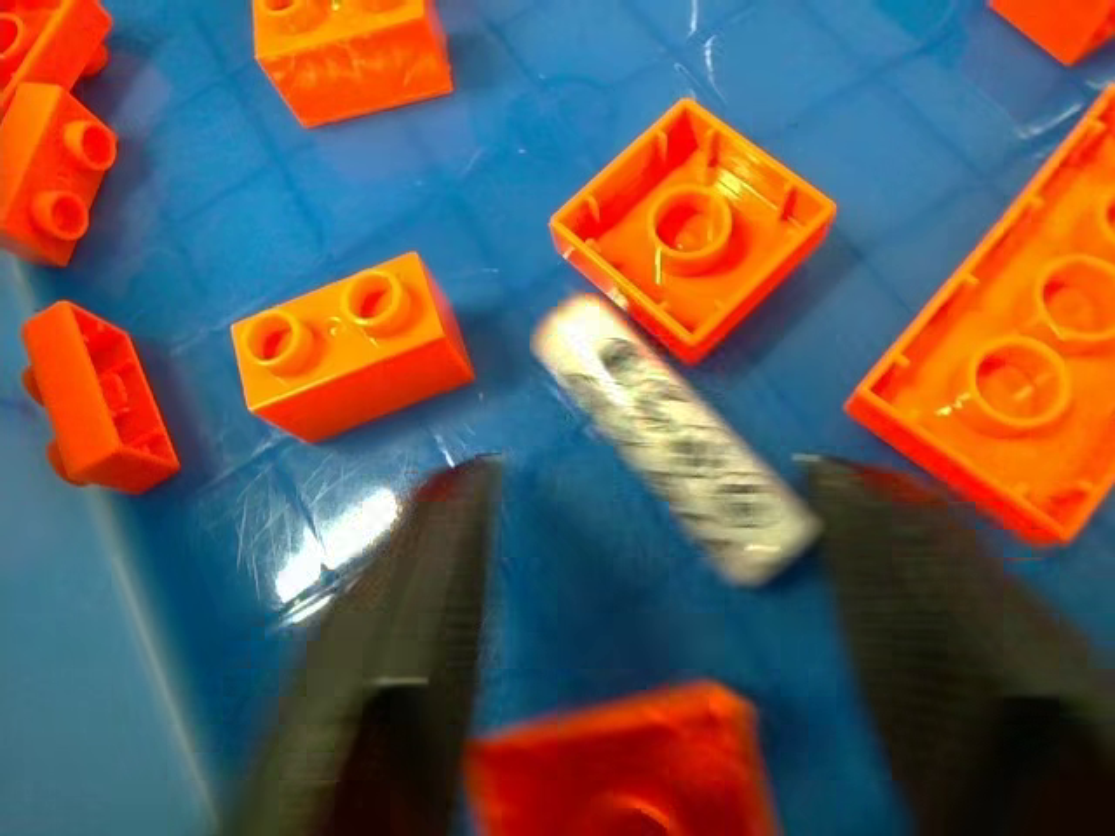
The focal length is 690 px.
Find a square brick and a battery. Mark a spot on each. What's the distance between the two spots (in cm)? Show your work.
Square brick: pixel (692, 222), depth ≈ 11.9 cm
Battery: pixel (675, 436), depth ≈ 10.1 cm
Difference in the image plane ≈ 3.7 cm
Depth difference = 11.9 - 10.1 = 1.8 cm
Distance = sqrt(difference in the image plane^2 + depth difference^2) = sqrt(3.7^2 + 1.8^2) = 4.1 cm
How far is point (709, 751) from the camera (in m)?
0.087
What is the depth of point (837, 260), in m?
0.119
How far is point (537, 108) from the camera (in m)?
0.139
